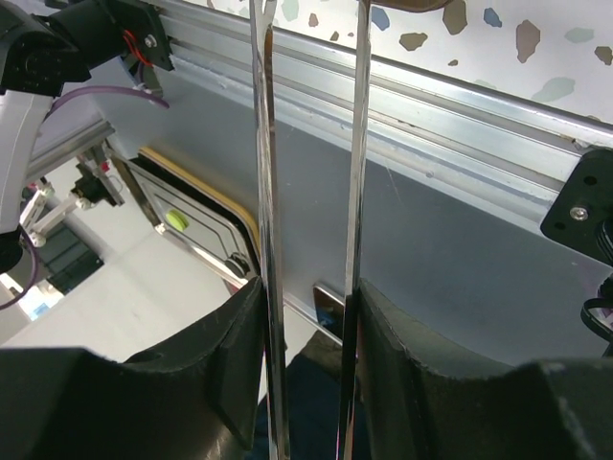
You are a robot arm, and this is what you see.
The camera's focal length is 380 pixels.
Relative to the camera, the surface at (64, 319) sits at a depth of 259 cm.
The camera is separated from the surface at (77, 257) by 278 cm.
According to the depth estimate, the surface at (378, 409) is 9 cm from the camera.
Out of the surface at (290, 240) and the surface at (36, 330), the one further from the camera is the surface at (36, 330).
